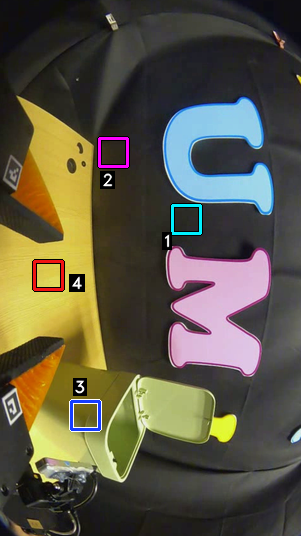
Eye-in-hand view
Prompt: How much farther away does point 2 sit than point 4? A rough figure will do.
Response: about 11 cm

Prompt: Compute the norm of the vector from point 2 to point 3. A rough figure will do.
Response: about 68 cm

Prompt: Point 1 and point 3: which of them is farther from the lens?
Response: point 1

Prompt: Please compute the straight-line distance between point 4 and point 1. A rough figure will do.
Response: about 41 cm

